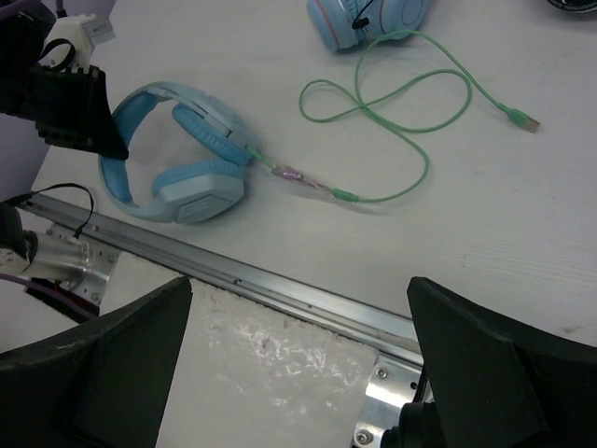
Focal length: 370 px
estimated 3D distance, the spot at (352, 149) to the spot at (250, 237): 165 millimetres
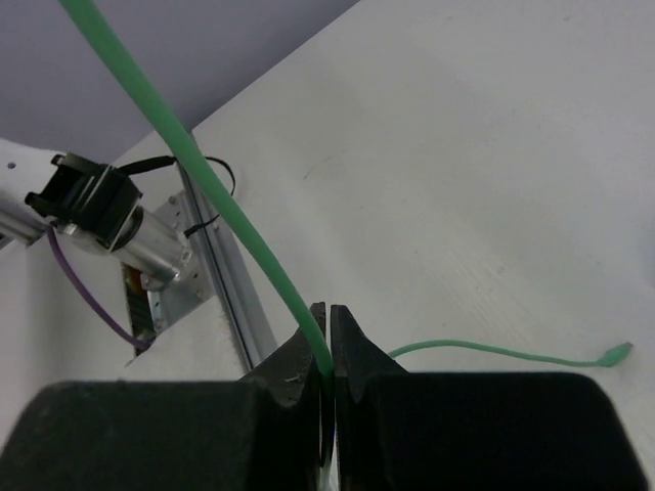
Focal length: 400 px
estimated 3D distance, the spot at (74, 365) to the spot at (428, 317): 441 millimetres
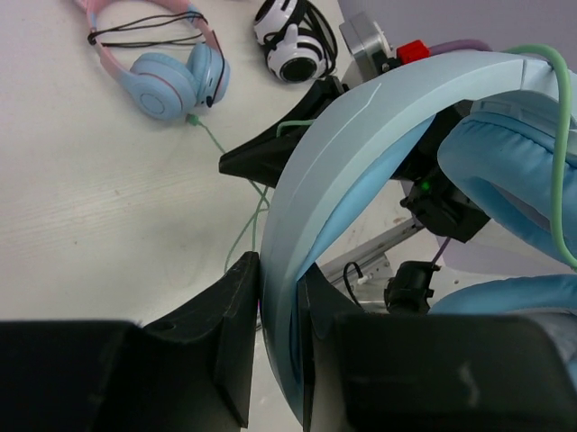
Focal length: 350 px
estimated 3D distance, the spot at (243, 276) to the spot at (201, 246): 400 millimetres
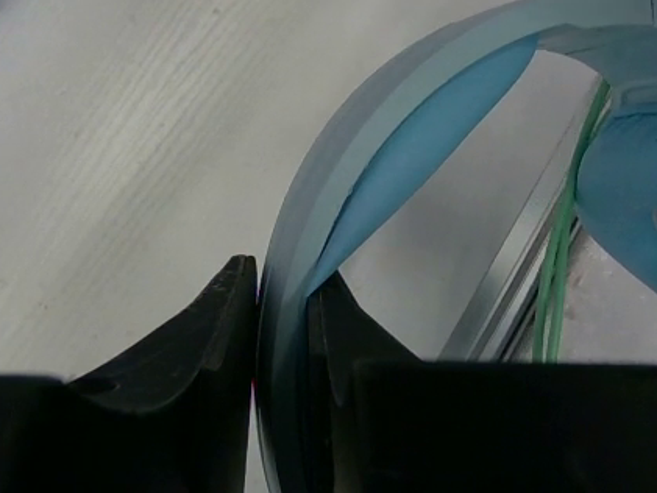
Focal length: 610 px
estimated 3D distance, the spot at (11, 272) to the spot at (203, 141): 110 millimetres
